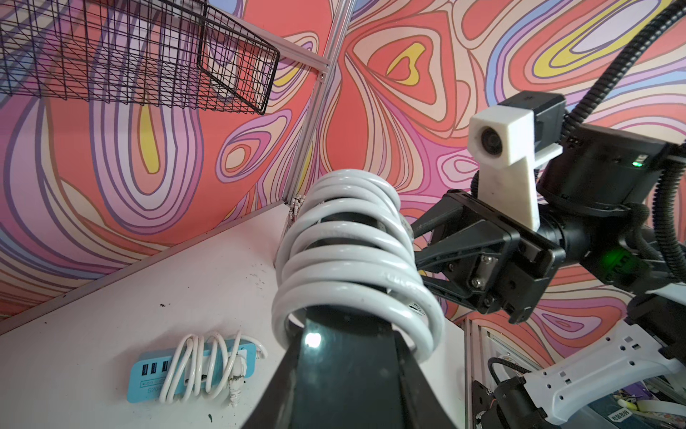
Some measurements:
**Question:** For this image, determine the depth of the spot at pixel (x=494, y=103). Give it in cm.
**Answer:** I'd say 58.1 centimeters.

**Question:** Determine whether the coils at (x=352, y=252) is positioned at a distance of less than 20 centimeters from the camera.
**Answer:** Yes

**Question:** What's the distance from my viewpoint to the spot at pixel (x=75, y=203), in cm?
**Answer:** Roughly 38.3 centimeters from the viewpoint.

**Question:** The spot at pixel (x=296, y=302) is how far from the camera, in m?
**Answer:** 0.086 meters.

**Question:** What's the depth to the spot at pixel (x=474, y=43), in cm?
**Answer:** Approximately 56.9 centimeters.

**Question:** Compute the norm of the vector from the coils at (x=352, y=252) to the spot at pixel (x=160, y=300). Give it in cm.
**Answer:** Around 52.1 centimeters, point to point.

